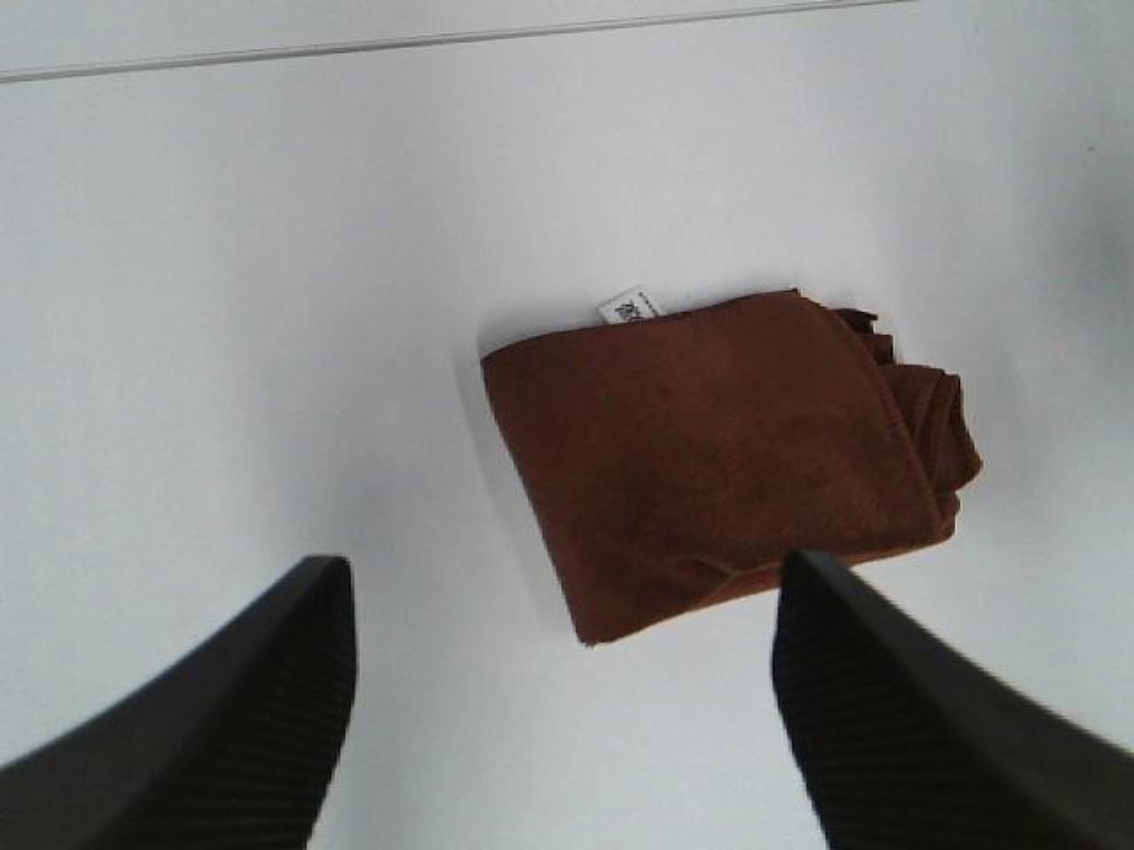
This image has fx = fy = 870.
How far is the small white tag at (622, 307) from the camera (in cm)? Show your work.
Real size ≈ 2.3 cm
Edge pixels: (601, 312), (653, 301)
Size in the image = √((653 - 601)² + (312 - 301)²) = 53 px
Depth = focal length × real size / size in the image = 870 × 2.3 / 53 = 37.8 cm
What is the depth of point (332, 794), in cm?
31.9
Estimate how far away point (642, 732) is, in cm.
34.8
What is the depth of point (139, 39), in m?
0.33
